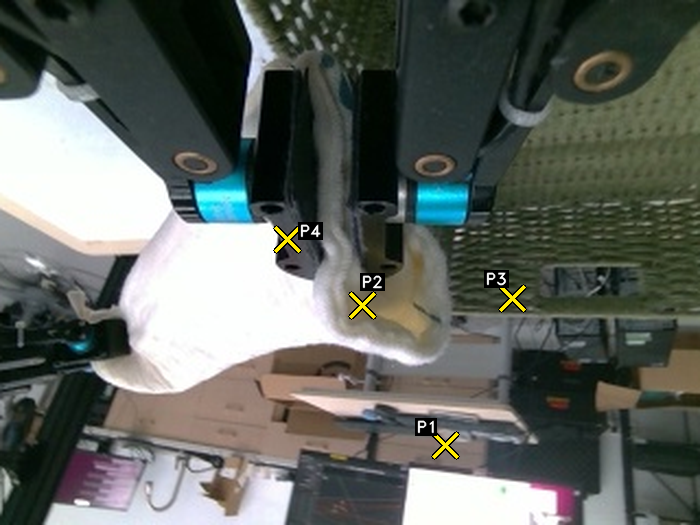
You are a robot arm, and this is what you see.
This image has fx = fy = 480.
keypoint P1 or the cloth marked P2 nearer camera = The cloth marked P2.
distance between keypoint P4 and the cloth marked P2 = 1.1 inches.
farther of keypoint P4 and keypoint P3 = Keypoint P3.
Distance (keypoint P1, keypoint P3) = 88.6 inches.
